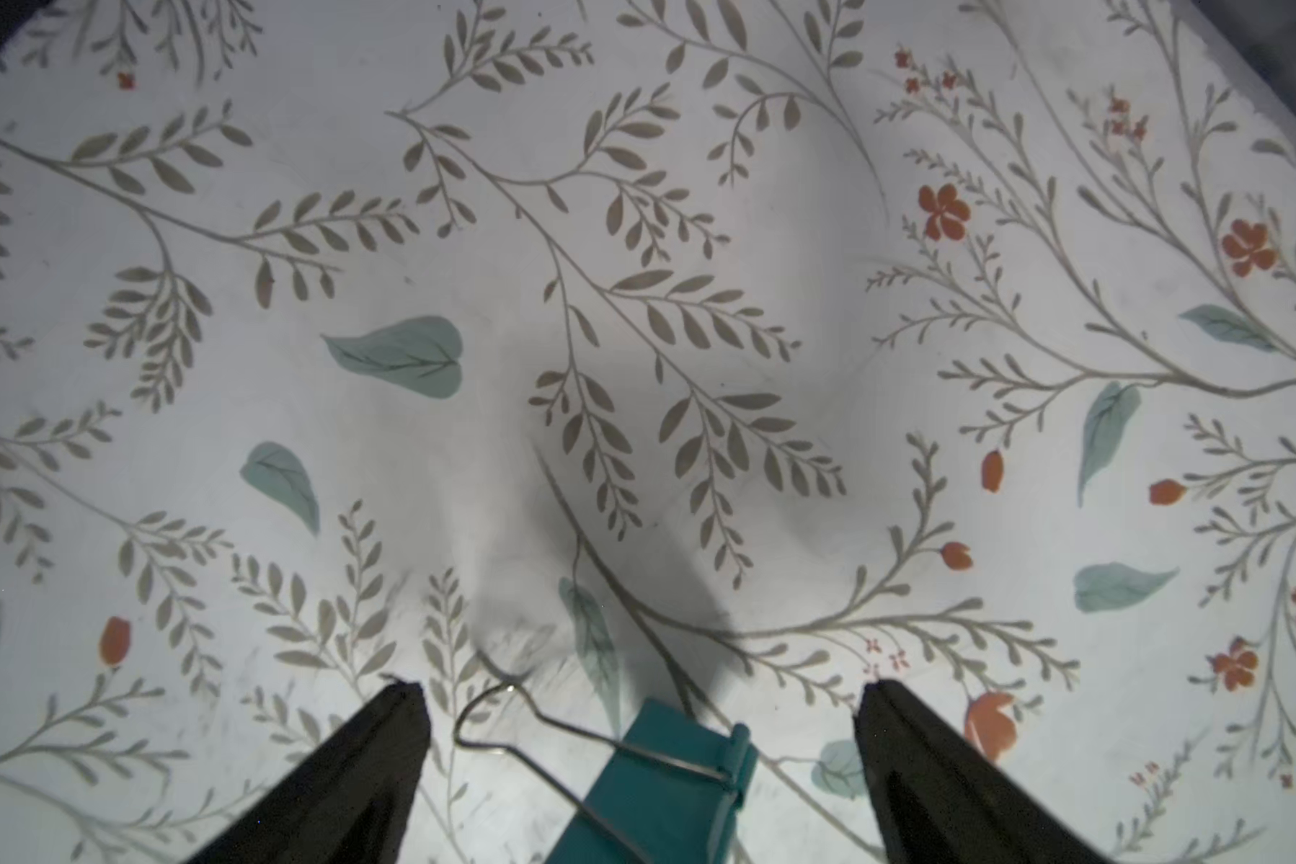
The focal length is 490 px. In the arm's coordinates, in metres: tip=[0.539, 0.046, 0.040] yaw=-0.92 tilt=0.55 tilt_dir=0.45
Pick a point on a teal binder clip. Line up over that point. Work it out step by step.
Teal binder clip: at (658, 811)
Where the gripper would land: (624, 656)
Gap right in the image ≈ 0.004 m
Gap up in the image ≈ -0.016 m
Image right, in the arm's axes = (cos(yaw), sin(yaw)) = (cos(-0.92), sin(-0.92)) = (0.606, -0.796)
Image up, in the arm's axes = (-sin(yaw), cos(yaw)) = (0.796, 0.606)
Move = gap right · image right + gap up · image up = 0.004 · (0.606, -0.796) + (-0.016) · (0.796, 0.606) = (-0.010, -0.013) m
Goal = tip + move = (0.539, 0.046) + (-0.010, -0.013) = (0.529, 0.033) m
Length of the move = √((-0.010)² + (-0.013)²) = 0.016 m
Already lined up (within 0.02 m)? 0.016 < 0.02, so yes
